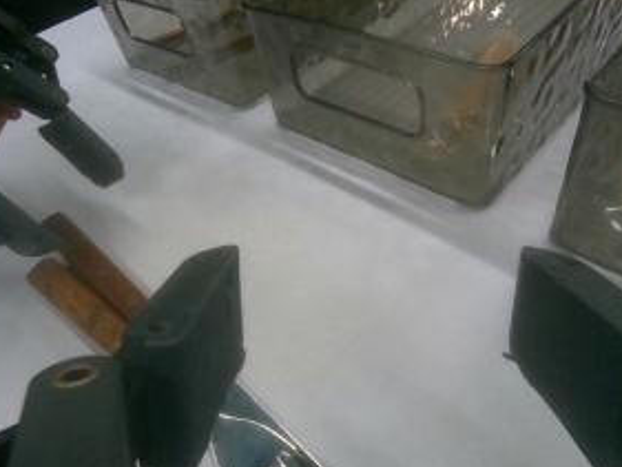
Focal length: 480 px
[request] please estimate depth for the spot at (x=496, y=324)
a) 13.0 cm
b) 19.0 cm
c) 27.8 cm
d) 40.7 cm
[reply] b) 19.0 cm
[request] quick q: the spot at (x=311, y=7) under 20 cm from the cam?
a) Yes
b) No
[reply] b) No
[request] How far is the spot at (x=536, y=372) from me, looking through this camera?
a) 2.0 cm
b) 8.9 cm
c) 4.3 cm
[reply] b) 8.9 cm
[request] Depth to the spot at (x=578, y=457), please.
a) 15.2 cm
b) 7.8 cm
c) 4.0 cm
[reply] a) 15.2 cm
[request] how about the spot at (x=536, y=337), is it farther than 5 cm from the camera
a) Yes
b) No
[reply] a) Yes
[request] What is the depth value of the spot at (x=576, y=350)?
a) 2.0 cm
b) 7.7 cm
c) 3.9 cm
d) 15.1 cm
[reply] b) 7.7 cm
